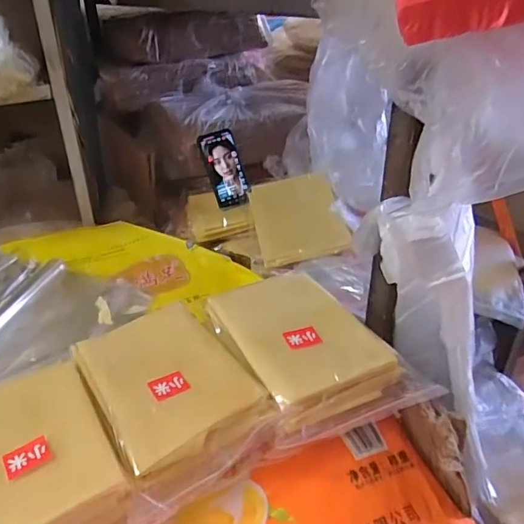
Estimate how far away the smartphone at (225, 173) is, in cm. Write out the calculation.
Edge pixels: (211, 131), (236, 206)
Real size across the view ≈ 15.9 cm
Size in pixels = √((236 - 211)² + (206 - 131)²) = 79 px
Focal length ≈ 480 px
Distance = focal length × real size / size in pixels = 480 × 15.9 / 79 = 96.6 cm
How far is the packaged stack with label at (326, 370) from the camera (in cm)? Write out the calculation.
Edge pixels: (276, 449), (441, 387)
Real size across the view ≈ 21.2 cm
Size in pixels = √((441 - 276)² + (449 - 387)²) = 176 px
Distance = focal length × real size / size in pixels = 480 × 21.2 / 176 = 57.8 cm
